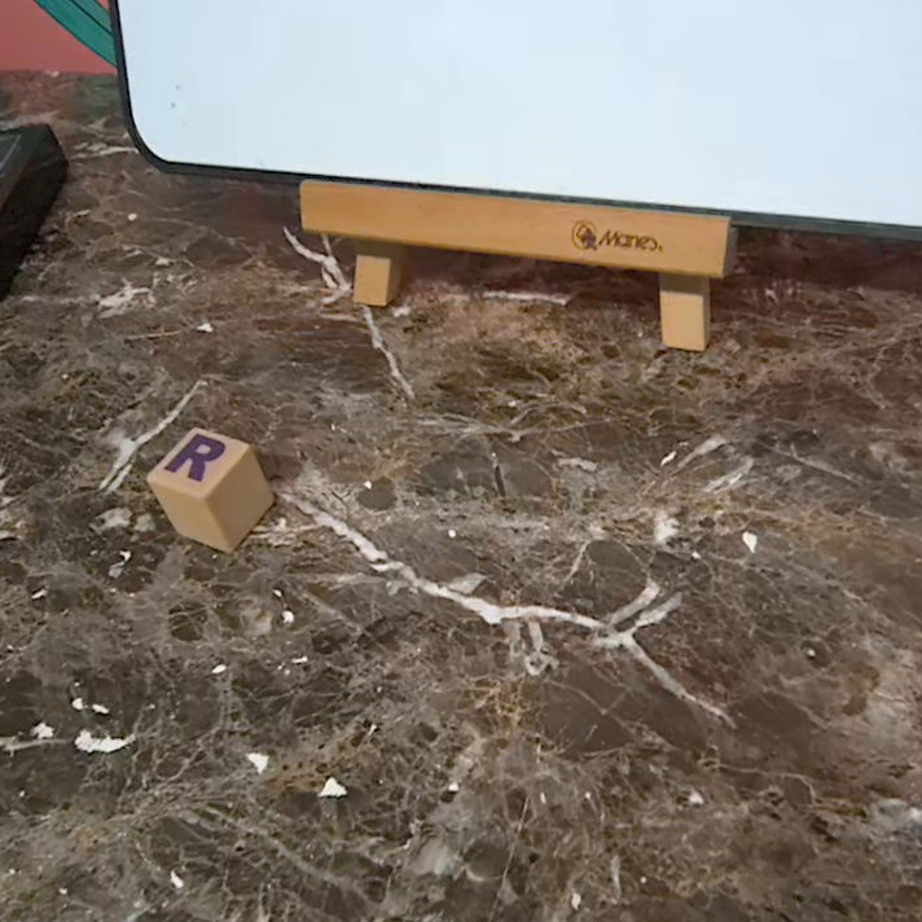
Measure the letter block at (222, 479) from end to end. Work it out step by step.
Physical span ~ 4.1 cm
Edges: (176, 526), (252, 449)
Span in pixels = sqrt((252 - 176)**2 + (526 - 449)**2) = 108 px
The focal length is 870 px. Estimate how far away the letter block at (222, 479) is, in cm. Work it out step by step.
Distance from the camera = focal length * physical span / span in pixels = 870 * 4.1 / 108 = 33.0 cm
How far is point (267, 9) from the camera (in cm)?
37.6
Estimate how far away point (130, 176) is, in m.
0.549
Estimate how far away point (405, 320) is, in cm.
41.8
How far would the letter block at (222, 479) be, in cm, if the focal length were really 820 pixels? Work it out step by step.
Distance from the camera = focal length * physical span / span in pixels = 820 * 4.1 / 108 = 31.1 cm
